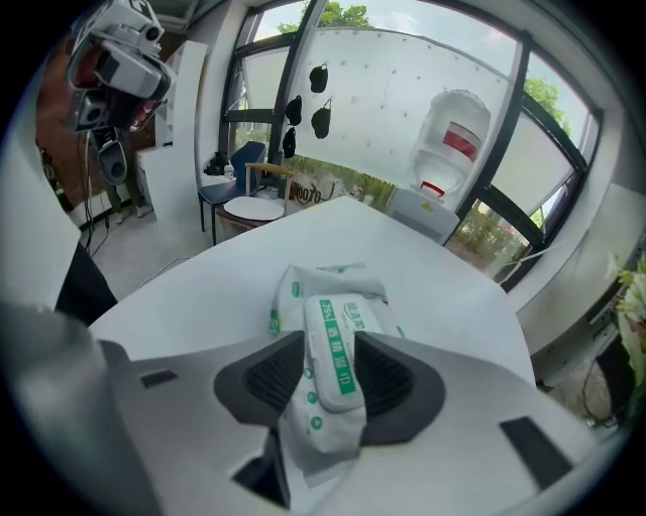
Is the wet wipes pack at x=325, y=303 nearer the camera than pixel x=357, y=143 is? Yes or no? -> yes
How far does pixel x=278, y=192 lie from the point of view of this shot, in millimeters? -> around 1228 millimeters
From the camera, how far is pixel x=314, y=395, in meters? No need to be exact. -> around 0.08 meters
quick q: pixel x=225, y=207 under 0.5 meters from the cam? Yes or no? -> no
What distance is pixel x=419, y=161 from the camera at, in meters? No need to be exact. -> around 0.55 meters
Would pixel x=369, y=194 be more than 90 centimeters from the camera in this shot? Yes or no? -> yes
